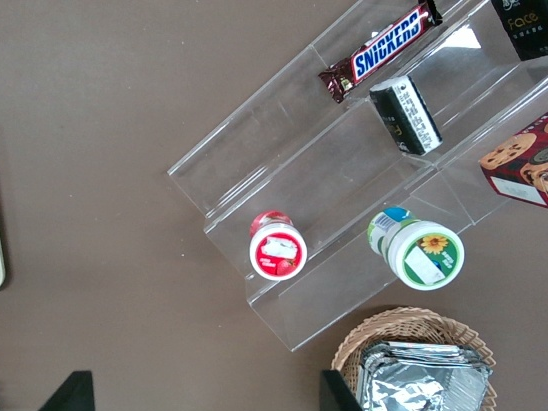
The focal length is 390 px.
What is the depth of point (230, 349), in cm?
59.4
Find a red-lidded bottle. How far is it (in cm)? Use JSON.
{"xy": [277, 250], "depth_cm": 36.9}
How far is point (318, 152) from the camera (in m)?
0.427
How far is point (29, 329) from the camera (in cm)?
59.1
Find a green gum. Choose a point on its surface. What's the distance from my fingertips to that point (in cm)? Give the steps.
Where the fingertips would meet: pixel (208, 372), depth ≈ 15.5 cm
Green gum: pixel (423, 252), depth ≈ 30.0 cm
Forward = object depth − fingertip depth = 30.0 − 15.5 = 14.5 cm
Right of the fingertips ≈ 15.9 cm
Down from the fingertips ≈ -4.4 cm
Straight-line distance = √(forward² + right² + down²) = √(14.5² + 15.9² + (-4.4)²) = 22.0 cm
